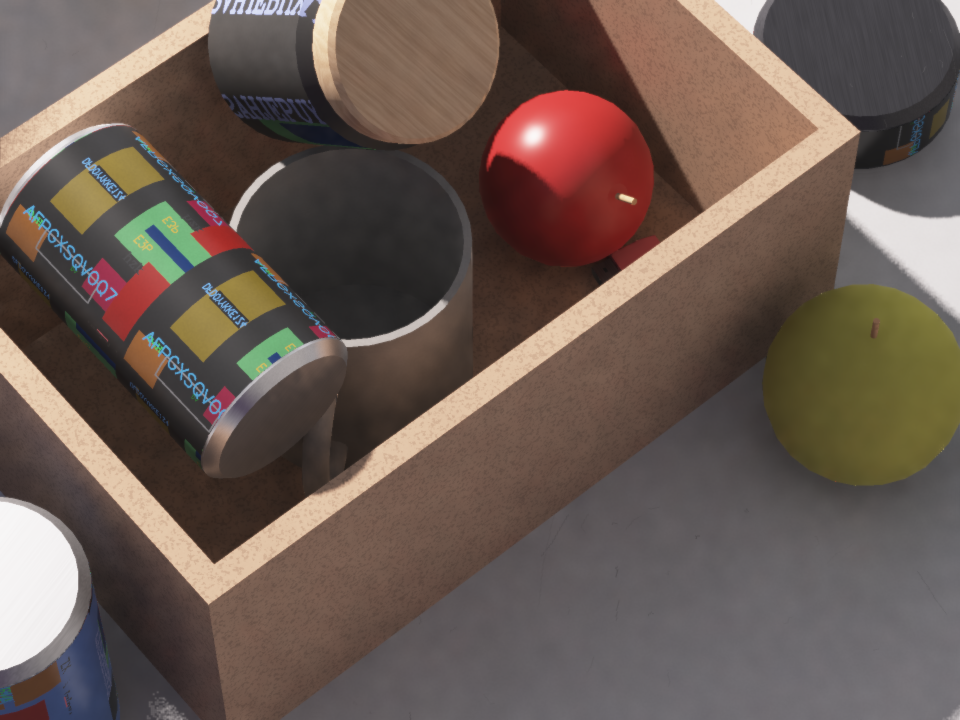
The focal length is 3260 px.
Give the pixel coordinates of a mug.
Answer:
[369,282]

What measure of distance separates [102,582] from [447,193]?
19.1 cm

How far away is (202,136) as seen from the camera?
126.0cm

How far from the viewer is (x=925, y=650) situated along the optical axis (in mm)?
1211

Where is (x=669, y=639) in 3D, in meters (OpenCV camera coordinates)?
(0.071, 0.104, 1.214)

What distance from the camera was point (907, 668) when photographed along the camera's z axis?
120.7 centimetres

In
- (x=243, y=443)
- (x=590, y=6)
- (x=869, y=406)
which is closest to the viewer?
(x=243, y=443)

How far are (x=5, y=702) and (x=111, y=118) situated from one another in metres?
0.23

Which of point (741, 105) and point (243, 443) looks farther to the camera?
point (741, 105)

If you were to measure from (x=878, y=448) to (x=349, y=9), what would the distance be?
0.26 meters

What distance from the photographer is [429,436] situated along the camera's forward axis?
1.12 m

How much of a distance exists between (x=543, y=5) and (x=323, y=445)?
0.795ft

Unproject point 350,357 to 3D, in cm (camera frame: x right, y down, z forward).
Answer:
(-4.7, -0.1, 117.0)

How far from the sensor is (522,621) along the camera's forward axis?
3.996ft

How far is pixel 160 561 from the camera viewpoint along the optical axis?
1.11m

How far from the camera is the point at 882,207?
51.79 inches

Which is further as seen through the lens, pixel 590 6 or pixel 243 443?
pixel 590 6

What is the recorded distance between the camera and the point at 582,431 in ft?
3.95
